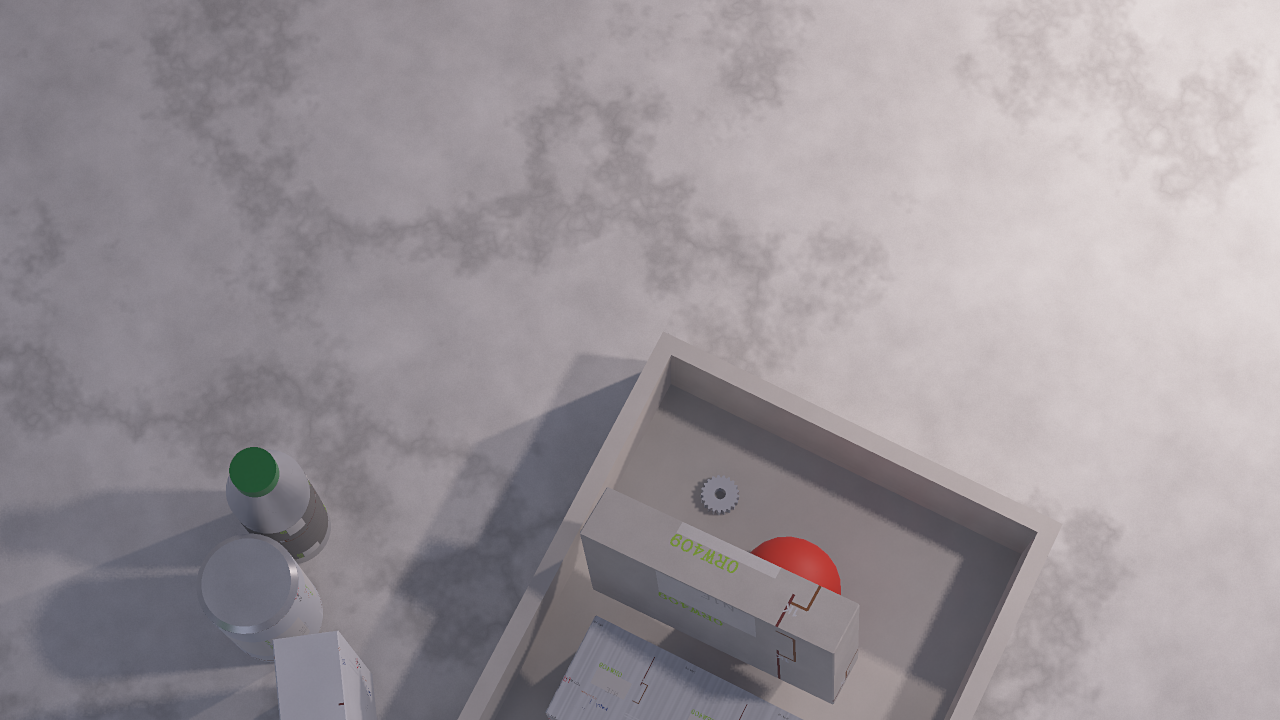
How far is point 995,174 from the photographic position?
5.497ft

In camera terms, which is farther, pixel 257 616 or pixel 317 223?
pixel 317 223

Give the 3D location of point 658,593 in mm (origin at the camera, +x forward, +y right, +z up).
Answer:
(1471, 12, -151)

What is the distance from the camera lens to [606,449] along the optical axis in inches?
60.64

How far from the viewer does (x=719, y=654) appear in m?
1.572

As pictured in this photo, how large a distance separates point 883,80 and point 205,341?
0.536m

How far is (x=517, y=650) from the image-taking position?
1.510 meters

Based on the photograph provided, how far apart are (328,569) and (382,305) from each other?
0.647 feet

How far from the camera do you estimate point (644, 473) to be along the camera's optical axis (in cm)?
160.9

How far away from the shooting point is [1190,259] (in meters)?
1.655

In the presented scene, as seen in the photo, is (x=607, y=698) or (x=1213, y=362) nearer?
(x=607, y=698)

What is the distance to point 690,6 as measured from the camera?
1.717 metres

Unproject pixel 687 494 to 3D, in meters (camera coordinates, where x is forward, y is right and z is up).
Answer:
(1.605, 0.034, -0.095)

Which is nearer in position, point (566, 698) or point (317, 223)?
point (566, 698)

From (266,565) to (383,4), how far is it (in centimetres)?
47.5

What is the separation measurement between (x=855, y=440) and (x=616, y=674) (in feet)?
0.745

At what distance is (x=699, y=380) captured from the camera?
158.4cm

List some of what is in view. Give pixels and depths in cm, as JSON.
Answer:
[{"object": "gear", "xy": [720, 503], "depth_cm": 159.3}, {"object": "box", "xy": [721, 595], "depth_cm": 142.3}]
